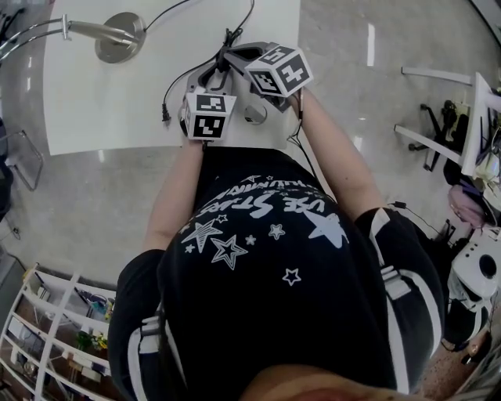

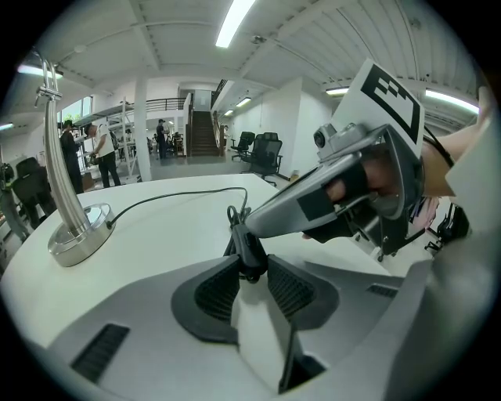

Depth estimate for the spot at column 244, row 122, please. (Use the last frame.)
4.60 m
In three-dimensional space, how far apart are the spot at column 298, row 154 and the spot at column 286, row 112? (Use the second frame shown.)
1.21 m
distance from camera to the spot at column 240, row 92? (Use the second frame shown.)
3.33 m
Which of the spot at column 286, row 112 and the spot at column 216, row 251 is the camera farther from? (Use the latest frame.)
the spot at column 286, row 112
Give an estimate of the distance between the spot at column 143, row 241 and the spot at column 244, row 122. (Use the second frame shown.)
5.61 m
